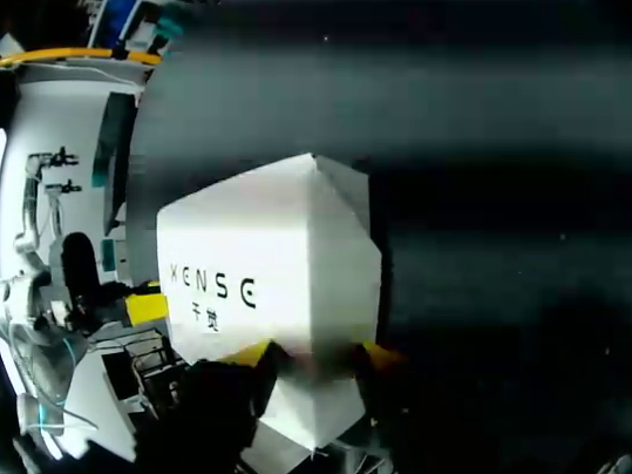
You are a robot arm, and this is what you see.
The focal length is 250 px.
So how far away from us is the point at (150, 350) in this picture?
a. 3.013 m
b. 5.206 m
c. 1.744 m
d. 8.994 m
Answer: c. 1.744 m
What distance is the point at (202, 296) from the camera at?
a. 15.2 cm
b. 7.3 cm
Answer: a. 15.2 cm
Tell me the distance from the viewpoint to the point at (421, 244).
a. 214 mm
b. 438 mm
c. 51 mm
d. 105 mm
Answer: d. 105 mm
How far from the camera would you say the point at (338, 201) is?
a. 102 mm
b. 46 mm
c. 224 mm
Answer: a. 102 mm
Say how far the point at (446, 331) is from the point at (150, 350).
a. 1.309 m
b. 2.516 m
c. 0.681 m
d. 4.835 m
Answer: b. 2.516 m
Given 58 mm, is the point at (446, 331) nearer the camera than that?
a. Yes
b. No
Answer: b. No
